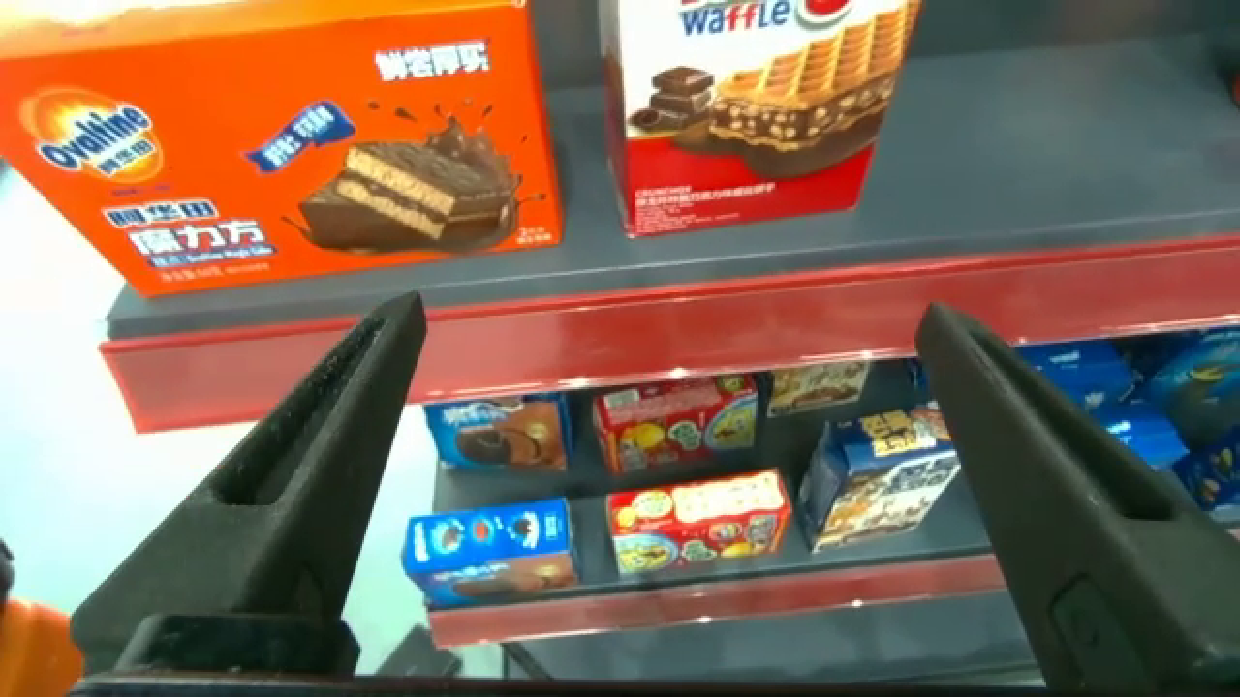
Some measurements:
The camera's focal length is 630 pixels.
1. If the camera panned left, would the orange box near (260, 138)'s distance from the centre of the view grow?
No.
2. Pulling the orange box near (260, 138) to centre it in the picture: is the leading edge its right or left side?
Right.
